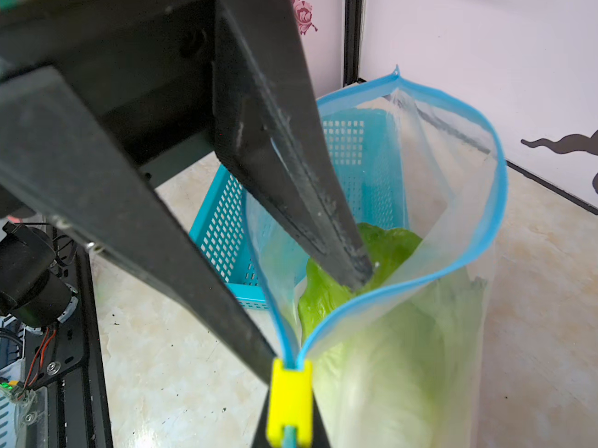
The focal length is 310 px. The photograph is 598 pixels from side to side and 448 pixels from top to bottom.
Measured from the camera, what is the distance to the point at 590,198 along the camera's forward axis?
1.679 feet

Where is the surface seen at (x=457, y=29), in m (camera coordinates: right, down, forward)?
(0.299, -0.345, 0.580)

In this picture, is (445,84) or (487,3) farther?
(445,84)

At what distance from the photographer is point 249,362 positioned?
75 millimetres

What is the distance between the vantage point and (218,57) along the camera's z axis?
3.46 inches

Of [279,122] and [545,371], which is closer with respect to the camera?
[279,122]

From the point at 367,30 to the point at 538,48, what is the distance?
38.6cm

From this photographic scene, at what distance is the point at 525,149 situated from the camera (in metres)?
0.567

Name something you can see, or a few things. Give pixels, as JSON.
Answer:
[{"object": "lettuce", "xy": [385, 245]}, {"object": "zipper", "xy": [498, 179]}, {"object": "zip-top bag", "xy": [461, 217]}]

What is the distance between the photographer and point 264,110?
0.081 metres

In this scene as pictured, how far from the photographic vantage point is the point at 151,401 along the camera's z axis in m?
0.361

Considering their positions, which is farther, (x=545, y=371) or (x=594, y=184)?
(x=594, y=184)

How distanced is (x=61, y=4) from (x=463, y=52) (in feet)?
2.268

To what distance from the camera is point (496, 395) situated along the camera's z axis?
341 mm

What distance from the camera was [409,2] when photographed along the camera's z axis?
2.075ft

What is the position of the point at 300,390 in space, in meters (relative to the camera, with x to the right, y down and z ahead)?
(0.000, 0.040, 0.081)

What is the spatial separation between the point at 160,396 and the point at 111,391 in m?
0.063

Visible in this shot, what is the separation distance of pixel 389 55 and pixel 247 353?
804 mm
